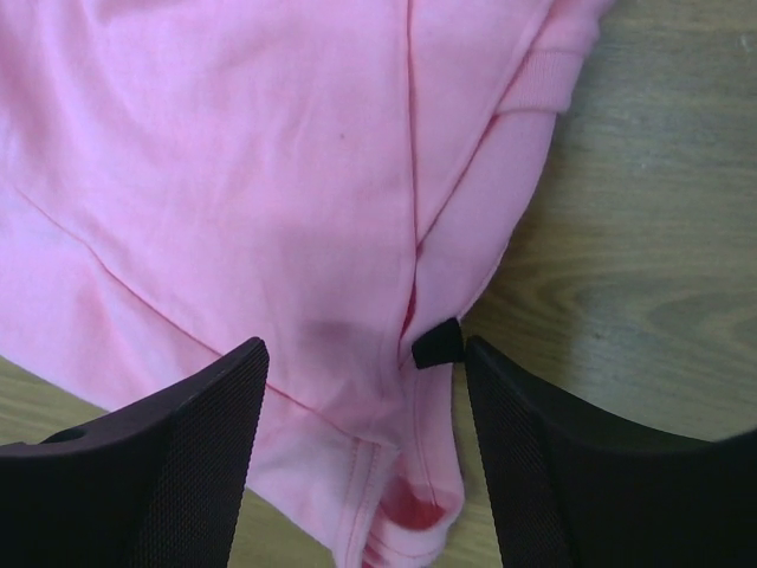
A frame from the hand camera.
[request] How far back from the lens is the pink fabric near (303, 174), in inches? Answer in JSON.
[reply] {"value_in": 6.1}
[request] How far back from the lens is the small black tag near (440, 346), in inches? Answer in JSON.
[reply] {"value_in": 5.6}
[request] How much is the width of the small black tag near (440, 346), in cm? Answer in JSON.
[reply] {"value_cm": 1.6}
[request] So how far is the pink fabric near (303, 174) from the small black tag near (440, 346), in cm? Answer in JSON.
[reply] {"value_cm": 7.2}
